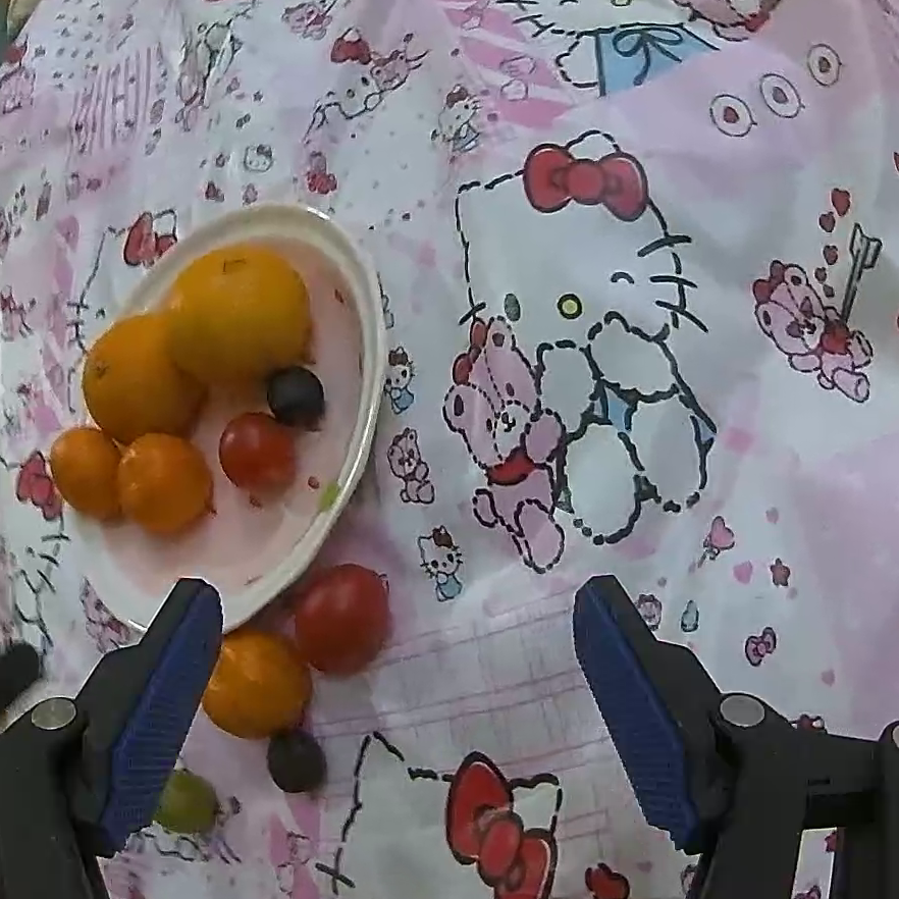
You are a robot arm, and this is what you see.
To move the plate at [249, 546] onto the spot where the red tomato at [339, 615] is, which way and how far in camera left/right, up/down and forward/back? right: 0.043 metres, down: 0.012 metres, back: 0.054 metres
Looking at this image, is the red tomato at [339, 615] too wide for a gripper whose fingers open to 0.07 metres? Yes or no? no
